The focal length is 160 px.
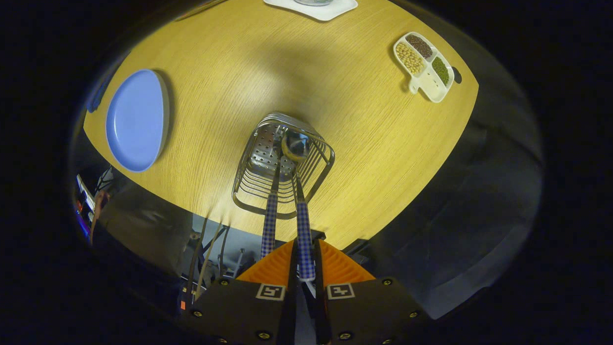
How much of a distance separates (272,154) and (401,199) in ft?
1.021

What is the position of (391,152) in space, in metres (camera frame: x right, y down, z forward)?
(0.155, -0.044, 0.265)

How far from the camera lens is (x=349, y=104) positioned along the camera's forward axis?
214 mm

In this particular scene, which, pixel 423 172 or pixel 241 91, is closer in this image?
pixel 241 91

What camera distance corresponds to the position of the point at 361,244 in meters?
0.396

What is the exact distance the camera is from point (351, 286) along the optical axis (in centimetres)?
6.1

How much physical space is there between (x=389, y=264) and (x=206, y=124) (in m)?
0.672

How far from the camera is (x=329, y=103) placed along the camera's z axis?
21.1cm

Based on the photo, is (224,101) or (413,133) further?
(413,133)

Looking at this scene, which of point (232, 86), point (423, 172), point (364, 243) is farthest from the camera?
point (364, 243)

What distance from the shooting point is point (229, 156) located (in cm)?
23.0

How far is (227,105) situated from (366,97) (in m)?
0.203

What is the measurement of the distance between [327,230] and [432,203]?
1.148 ft

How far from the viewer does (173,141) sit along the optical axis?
0.638ft

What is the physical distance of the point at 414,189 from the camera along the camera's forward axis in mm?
325

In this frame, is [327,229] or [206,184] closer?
[206,184]

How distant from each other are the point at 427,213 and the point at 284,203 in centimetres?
44.8

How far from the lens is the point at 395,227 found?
1.312ft

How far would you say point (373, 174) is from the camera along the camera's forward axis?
0.284 meters

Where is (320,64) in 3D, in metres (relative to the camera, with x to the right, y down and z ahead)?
(0.019, -0.172, 0.177)

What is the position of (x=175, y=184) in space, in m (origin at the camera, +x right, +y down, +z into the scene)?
(-0.253, 0.023, 0.235)

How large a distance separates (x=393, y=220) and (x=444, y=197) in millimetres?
204

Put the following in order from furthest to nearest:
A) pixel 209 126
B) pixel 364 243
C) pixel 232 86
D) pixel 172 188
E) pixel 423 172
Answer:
1. pixel 364 243
2. pixel 423 172
3. pixel 172 188
4. pixel 209 126
5. pixel 232 86
